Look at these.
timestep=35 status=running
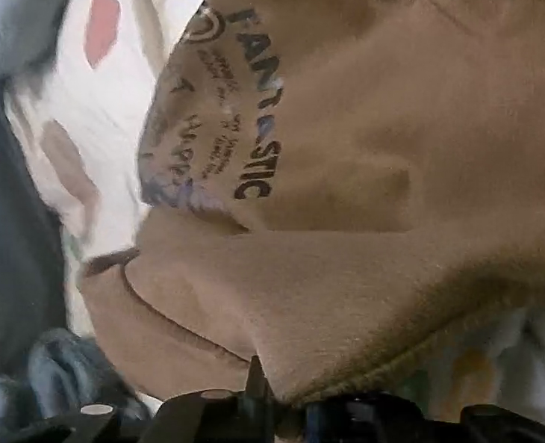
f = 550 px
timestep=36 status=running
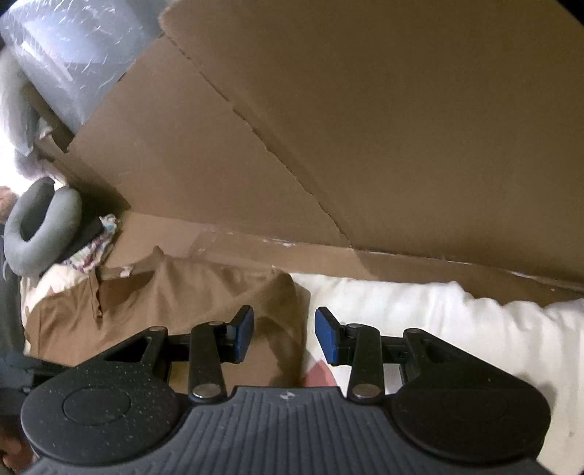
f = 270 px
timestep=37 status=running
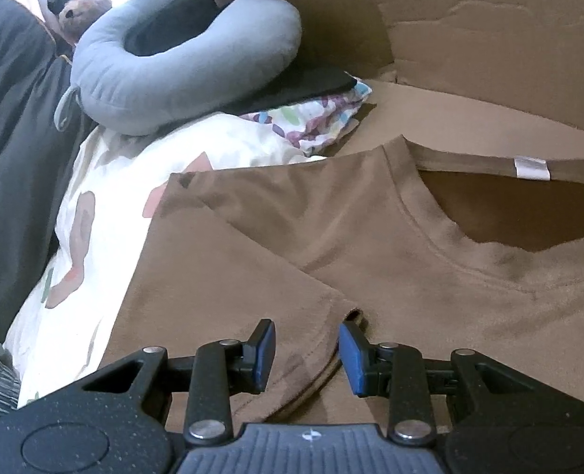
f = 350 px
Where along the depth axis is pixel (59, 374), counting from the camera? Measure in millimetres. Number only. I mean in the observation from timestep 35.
471
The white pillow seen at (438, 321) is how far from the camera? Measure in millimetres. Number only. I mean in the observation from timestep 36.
143
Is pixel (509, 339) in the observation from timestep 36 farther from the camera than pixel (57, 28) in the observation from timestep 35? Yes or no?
No.
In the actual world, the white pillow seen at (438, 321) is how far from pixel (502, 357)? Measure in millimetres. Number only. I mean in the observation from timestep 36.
48
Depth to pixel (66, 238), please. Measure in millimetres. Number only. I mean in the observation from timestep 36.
437
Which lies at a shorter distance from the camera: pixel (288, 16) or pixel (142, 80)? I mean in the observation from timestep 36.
pixel (288, 16)
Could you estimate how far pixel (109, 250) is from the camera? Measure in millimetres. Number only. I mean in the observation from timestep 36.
492
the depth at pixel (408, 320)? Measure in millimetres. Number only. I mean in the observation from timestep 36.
156
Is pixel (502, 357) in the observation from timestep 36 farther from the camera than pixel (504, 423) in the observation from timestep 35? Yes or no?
Yes.
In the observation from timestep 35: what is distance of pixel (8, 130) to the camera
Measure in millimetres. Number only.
625
